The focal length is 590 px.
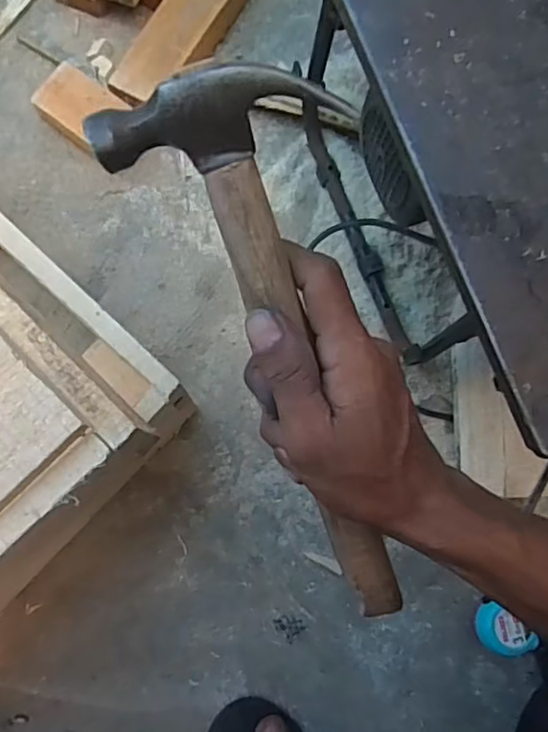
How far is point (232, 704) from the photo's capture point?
21.59 inches

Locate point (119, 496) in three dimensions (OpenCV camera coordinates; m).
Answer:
(-0.156, 0.135, 0.589)

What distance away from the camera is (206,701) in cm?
54.8

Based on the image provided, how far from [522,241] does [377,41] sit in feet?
0.552

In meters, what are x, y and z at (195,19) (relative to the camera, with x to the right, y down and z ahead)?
(-0.083, -0.357, 0.660)

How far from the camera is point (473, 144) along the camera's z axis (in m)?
0.420

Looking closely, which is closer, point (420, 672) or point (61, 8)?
point (420, 672)

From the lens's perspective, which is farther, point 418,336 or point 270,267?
point 418,336

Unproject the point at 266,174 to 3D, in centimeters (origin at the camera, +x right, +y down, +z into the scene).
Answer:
(-0.8, -20.0, 65.9)

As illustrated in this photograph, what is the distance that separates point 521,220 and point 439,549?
24.5 centimetres

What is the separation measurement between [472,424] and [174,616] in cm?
35.3

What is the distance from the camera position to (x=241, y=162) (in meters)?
0.245

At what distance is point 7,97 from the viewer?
26.21 inches

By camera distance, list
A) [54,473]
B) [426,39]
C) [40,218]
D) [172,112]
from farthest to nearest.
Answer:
[40,218] > [426,39] > [54,473] > [172,112]

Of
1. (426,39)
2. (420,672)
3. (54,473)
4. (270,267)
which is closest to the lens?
(270,267)

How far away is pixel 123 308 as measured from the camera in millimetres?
624

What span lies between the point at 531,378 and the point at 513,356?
19 millimetres

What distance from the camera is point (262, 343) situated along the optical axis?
0.875 feet

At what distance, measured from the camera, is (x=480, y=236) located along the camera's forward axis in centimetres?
40.6

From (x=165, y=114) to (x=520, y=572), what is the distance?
253mm

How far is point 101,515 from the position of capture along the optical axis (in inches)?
22.99

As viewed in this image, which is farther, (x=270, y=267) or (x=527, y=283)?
(x=527, y=283)

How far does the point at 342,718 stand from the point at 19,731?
12.29 inches
